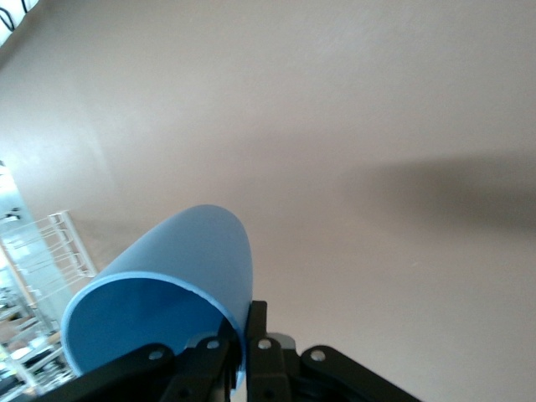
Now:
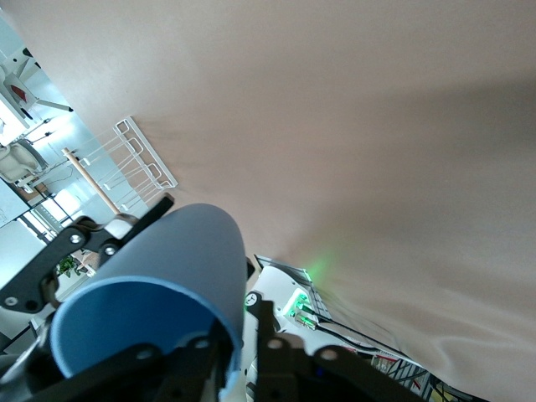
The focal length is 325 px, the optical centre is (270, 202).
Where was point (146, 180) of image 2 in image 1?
[72, 265]
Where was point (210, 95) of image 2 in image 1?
[127, 217]
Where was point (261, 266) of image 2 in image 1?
hidden
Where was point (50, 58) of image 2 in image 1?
[8, 150]
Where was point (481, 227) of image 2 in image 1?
hidden
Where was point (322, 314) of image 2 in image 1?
out of view
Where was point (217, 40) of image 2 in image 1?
[133, 185]
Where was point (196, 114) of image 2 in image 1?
[116, 226]
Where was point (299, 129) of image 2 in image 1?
hidden
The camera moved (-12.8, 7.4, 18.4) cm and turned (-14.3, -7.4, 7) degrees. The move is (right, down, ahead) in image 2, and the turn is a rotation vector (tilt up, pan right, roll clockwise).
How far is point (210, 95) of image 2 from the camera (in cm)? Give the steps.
In image 1: (127, 217)
Lens distortion: small
With the camera's turn undone = (127, 217) rotated by (14.3, 7.4, -7) degrees = (171, 151)
Shift in y = 151 - 95 = 56 px
Pixels from centre = 151 - 202 = -51 px
Depth = (focal length * move down - pixels from centre * move ahead) / shift = (325 * 7.4 - (-51) * 18.4) / 56 = (2405 - (-938.4)) / 56 = 3343.4 / 56 = 59.7 cm
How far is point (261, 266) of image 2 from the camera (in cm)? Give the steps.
In image 1: hidden, so can't triangulate
Estimated depth: about 96.3 cm
